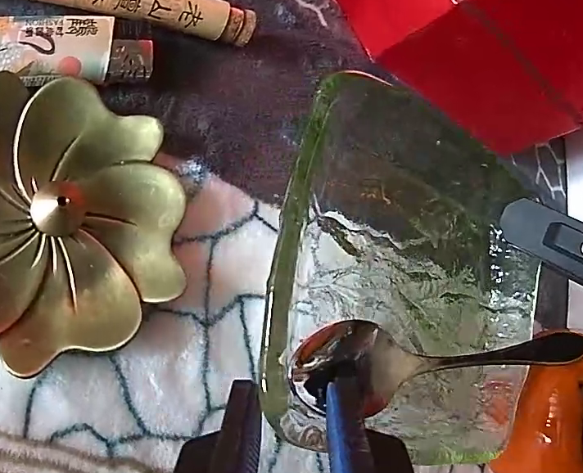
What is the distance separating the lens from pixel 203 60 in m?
0.17

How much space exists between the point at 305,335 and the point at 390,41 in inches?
5.94

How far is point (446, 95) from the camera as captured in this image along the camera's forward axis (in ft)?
0.80

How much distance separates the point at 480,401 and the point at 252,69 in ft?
0.50

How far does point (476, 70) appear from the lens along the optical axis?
0.22 meters

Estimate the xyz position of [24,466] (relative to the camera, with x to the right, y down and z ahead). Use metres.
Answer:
(-0.073, 0.061, 0.113)

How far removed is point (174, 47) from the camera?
17.0 centimetres

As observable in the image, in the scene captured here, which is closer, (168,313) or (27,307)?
(27,307)

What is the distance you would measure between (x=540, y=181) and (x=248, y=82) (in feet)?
0.71

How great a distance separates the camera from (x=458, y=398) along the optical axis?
0.538 ft

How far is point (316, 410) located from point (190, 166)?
0.286ft

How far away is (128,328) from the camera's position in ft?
0.43

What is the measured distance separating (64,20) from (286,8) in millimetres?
103

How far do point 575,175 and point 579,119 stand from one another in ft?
0.36

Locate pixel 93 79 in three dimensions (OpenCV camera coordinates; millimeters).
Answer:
(-60, -49, 142)

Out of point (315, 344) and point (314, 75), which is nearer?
point (315, 344)

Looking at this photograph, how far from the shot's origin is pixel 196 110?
0.555 ft

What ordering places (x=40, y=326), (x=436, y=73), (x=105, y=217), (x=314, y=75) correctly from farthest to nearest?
(x=436, y=73)
(x=314, y=75)
(x=105, y=217)
(x=40, y=326)

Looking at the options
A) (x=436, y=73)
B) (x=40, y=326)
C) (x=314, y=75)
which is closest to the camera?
(x=40, y=326)

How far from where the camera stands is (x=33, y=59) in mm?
129

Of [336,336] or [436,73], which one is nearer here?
[336,336]

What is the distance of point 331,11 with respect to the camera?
22.2 centimetres

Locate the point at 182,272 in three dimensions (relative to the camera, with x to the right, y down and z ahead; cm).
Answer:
(-3.2, 1.0, 14.6)
